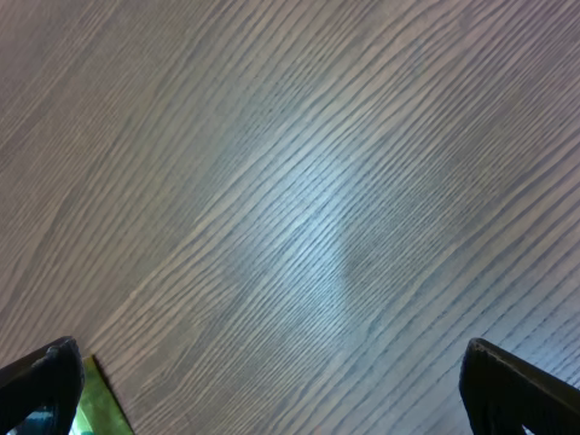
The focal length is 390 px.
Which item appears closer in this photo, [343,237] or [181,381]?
[343,237]

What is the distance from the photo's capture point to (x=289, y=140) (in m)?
0.329

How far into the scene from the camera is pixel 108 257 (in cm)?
36.9

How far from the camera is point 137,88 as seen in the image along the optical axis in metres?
0.364

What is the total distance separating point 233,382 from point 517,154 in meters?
0.289

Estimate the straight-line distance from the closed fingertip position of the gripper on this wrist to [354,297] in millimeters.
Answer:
229

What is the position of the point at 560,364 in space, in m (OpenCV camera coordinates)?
(0.189, 0.103, 0.283)

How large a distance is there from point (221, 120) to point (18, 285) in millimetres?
278

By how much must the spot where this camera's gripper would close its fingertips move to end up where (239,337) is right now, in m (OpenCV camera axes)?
(-0.038, 0.069, 0.242)

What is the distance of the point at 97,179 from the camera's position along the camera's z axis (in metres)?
0.373

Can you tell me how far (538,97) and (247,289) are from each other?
0.869 feet

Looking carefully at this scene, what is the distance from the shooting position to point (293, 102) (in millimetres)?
329

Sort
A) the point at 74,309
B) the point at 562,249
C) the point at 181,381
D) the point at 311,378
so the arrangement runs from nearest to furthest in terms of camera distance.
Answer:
1. the point at 562,249
2. the point at 311,378
3. the point at 181,381
4. the point at 74,309

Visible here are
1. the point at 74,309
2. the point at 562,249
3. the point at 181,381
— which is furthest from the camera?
the point at 74,309

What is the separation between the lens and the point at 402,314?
30.7 cm

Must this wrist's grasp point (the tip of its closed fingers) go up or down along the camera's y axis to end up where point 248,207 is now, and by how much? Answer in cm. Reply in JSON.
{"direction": "up", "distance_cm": 4.3}

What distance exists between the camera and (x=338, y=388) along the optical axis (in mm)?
317

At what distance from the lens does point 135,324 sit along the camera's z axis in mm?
360

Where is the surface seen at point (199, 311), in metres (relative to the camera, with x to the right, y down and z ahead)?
(-0.080, 0.083, 0.345)

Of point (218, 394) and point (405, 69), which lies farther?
point (218, 394)

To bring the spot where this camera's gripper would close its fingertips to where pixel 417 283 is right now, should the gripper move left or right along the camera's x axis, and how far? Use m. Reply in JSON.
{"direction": "right", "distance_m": 0.102}

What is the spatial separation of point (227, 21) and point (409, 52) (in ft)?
0.521

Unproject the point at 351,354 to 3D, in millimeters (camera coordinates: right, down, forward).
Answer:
(48, 109, 315)

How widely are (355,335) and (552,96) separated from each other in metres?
0.226

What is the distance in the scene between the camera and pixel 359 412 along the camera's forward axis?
0.313 m
